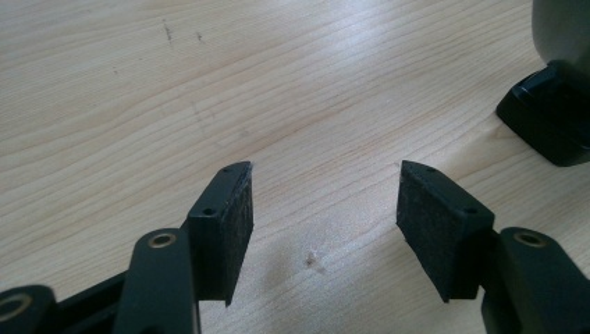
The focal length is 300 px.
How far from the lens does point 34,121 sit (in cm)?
19.0

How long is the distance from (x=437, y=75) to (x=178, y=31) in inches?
7.38

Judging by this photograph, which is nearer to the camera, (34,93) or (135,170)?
(135,170)

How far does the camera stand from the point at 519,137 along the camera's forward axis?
156 mm

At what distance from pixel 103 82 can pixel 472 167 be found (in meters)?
0.234

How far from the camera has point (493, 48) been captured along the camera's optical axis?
0.192 m

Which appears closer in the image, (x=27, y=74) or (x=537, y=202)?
(x=537, y=202)

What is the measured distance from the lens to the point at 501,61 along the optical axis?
186 millimetres

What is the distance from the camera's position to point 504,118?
160 millimetres

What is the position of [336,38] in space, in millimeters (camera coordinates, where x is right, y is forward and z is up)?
(28, 210, 90)

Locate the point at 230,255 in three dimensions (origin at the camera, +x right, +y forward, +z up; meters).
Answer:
(-0.016, 0.076, -0.022)

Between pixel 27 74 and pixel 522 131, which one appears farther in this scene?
pixel 27 74

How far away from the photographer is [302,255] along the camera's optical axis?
5.31 inches

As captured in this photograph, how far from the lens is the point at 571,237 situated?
0.129 meters

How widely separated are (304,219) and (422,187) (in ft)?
0.225

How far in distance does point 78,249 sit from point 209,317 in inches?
2.94

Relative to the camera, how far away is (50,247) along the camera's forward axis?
14.6cm

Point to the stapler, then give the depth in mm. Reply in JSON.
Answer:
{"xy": [550, 118], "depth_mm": 141}
